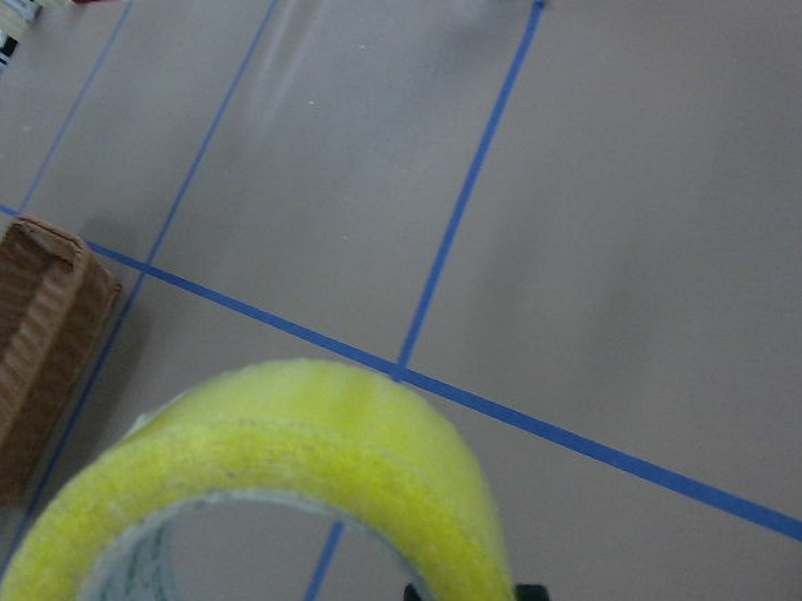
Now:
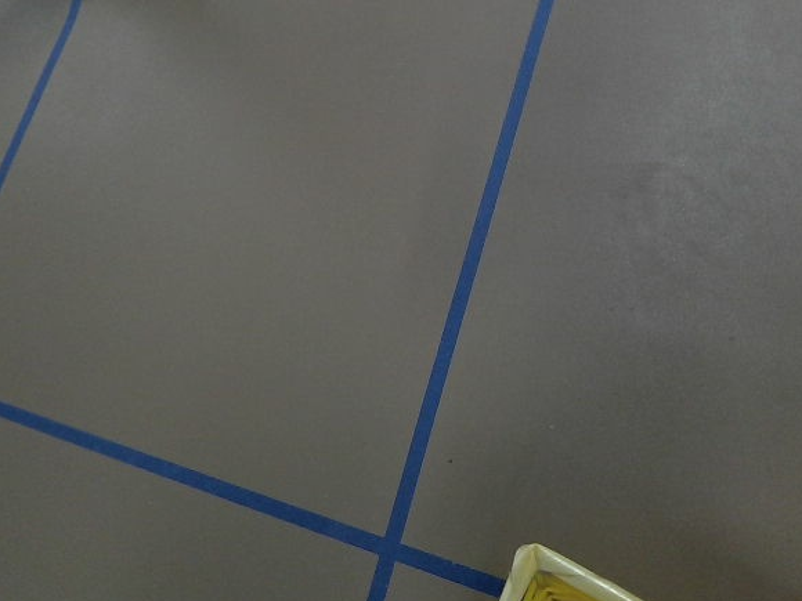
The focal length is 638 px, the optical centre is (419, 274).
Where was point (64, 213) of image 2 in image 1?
[545, 217]
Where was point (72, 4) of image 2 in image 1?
[534, 20]
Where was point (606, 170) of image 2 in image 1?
out of view
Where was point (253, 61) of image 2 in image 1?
[766, 50]
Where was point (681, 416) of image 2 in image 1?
out of view
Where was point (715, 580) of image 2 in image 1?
out of view
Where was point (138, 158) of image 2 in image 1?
[629, 159]
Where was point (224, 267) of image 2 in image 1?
[758, 272]
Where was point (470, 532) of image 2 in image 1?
out of view
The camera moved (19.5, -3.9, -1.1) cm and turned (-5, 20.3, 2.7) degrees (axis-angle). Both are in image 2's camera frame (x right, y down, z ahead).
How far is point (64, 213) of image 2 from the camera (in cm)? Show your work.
In image 1: (545, 217)
Lens distortion: small
With the camera's turn undone = (545, 217) rotated by (5, -20.3, -2.7) degrees = (312, 160)
Shift in x = 312 − 64 = 248 px
Pixels from centre = 312 − 419 = -107 px
Depth = (focal length × move right − pixels from centre × move ahead) ÷ shift = (638 × 19.5 − (-107) × (-1.1)) ÷ 248 = (12441 − 117.7) ÷ 248 = 12323.3 ÷ 248 = 49.7 cm
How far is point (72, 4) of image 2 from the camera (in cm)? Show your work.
In image 1: (534, 20)
Lens distortion: small
With the camera's turn undone = (534, 20) rotated by (5, -20.3, -2.7) degrees = (291, -48)
Shift in x = 291 − 72 = 219 px
Pixels from centre = 291 − 419 = -128 px
Depth = (focal length × move right − pixels from centre × move ahead) ÷ shift = (638 × 19.5 − (-128) × (-1.1)) ÷ 219 = (12441 − 140.8) ÷ 219 = 12300.2 ÷ 219 = 56.2 cm
